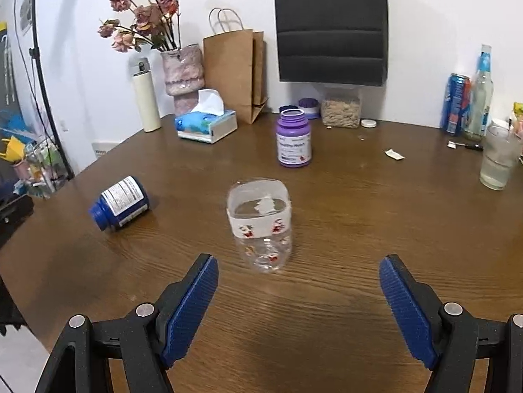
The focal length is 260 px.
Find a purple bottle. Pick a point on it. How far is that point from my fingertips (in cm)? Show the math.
Where the fingertips would meet: at (300, 258), depth ≈ 12.9 cm
Purple bottle: at (294, 148), depth ≈ 46.3 cm
Forward = object depth - fingertip depth = 46.3 - 12.9 = 33.4 cm
Right of the fingertips ≈ -0.9 cm
Down from the fingertips ≈ -10.5 cm
Straight-line distance = √(forward² + right² + down²) = √(33.4² + (-0.9)² + (-10.5)²) = 35.0 cm
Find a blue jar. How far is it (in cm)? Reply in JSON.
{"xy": [124, 201], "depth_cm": 33.7}
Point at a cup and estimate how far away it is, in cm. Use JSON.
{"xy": [504, 144], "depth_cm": 35.7}
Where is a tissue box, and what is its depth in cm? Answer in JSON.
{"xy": [200, 127], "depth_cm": 58.4}
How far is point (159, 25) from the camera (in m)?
0.548
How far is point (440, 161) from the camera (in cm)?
49.1
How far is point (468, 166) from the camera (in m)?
0.475
